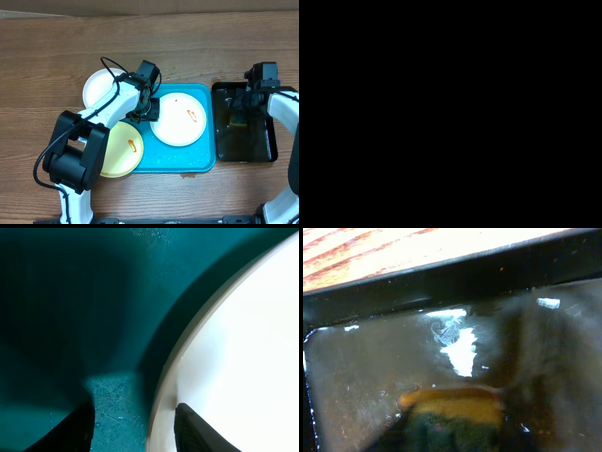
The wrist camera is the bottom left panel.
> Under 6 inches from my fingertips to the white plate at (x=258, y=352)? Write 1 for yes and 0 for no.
1
